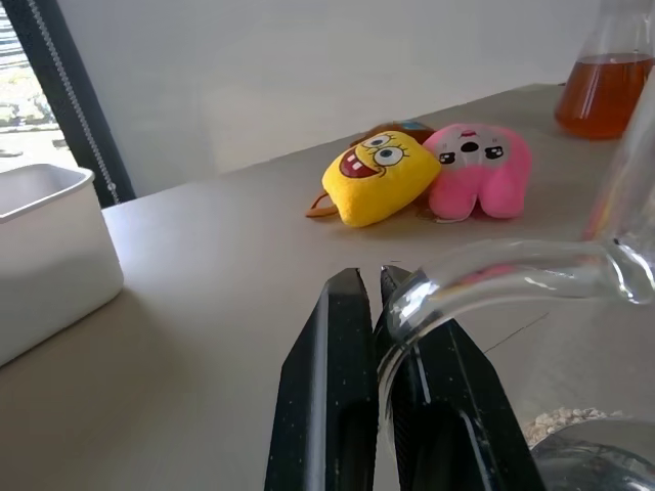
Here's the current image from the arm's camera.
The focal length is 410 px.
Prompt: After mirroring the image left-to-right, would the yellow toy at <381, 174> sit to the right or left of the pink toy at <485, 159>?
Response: Right

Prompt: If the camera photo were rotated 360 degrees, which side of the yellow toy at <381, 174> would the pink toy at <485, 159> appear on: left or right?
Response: Right

